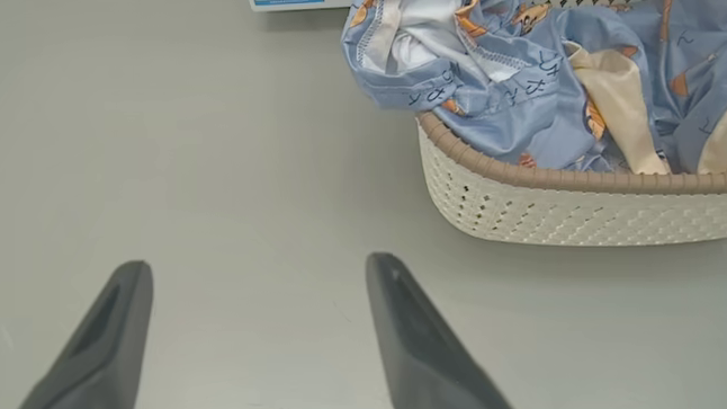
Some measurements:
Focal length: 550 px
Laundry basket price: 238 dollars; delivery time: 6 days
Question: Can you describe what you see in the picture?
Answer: Two gray gripper fingers are open above a plain grayish surface, with a cream basket of patterned blue fabric at the upper right and part of a white and blue object at the top edge.

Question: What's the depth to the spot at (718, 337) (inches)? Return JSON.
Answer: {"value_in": 16.6}

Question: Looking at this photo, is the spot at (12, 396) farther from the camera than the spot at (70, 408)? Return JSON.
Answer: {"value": true}

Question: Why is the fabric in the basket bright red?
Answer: The fabric isn't bright red; it is mostly light blue with orange and cream areas.

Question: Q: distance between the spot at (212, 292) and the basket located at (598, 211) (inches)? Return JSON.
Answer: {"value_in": 10.9}

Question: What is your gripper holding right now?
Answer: Nothing, it's empty.

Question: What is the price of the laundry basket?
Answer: The laundry basket costs 238 dollars.

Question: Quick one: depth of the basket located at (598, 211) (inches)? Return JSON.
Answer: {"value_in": 13.6}

